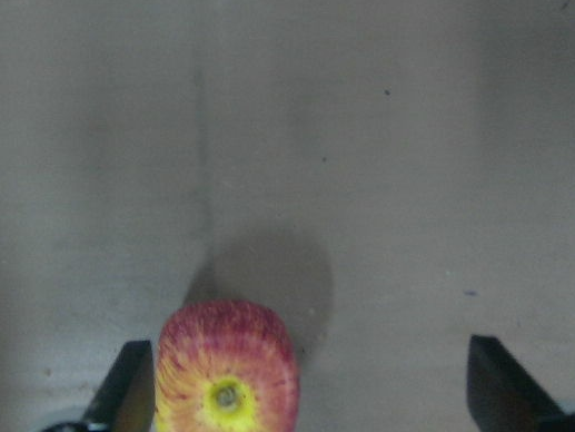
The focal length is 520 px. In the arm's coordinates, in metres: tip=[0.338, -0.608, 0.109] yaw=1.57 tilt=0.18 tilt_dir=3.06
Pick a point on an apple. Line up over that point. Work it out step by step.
Apple: pixel (226, 371)
Going straight down, the gripper lands at: (292, 294)
Error right in the image ≈ -0.030 m
Error up in the image ≈ -0.020 m
Image right, in the arm's axes = (cos(yaw), sin(yaw)) = (cos(1.57), sin(1.57)) = (0.001, 1.000)
Image up, in the arm's axes = (-sin(yaw), cos(yaw)) = (-1.000, 0.001)
Move = error right × image right + error up × image up = -0.030 × (0.001, 1.000) + (-0.020) × (-1.000, 0.001) = (0.020, -0.030) m
Target = tip + move = (0.338, -0.608) + (0.020, -0.030) = (0.358, -0.638) m
Length of the move = √(0.020² + (-0.030)²) = 0.036 m
Already lined up (within 0.02 m)? 0.036 ≥ 0.02, so no
